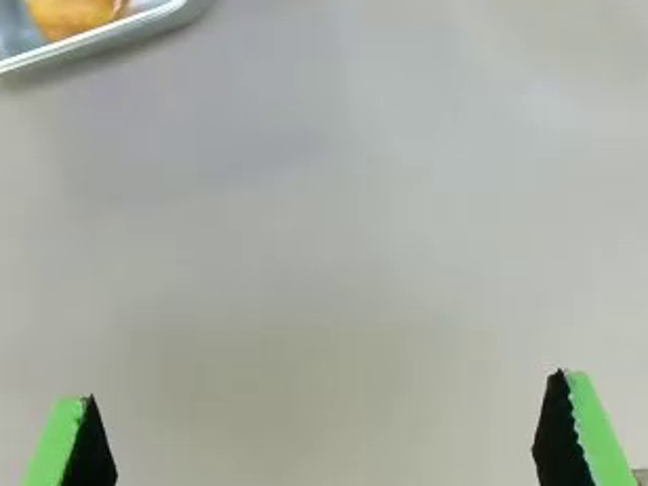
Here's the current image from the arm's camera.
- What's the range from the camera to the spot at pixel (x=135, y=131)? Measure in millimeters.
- 316 millimeters
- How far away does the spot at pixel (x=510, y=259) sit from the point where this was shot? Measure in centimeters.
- 31.6 centimeters
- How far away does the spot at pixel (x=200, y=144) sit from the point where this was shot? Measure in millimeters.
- 316 millimeters
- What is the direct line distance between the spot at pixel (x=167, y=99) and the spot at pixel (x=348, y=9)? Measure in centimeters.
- 8.5 centimeters
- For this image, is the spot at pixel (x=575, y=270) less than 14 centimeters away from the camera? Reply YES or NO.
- NO
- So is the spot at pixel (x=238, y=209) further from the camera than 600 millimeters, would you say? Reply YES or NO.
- NO
